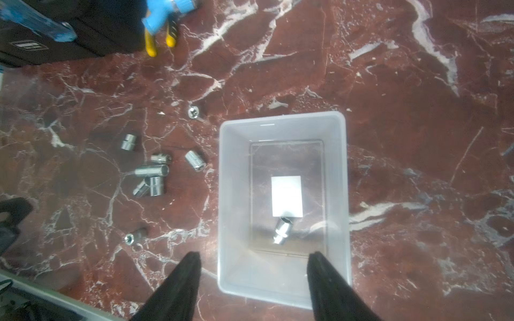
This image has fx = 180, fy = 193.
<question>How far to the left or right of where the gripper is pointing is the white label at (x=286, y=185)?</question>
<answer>The lateral move that lines the hand up with the white label at (x=286, y=185) is 4.0 cm to the right.</answer>
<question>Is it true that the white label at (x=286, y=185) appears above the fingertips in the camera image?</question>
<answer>Yes.</answer>
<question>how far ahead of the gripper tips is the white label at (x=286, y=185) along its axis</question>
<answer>In the gripper's forward direction, the gap from the tips to the white label at (x=286, y=185) measures 12.2 cm.</answer>
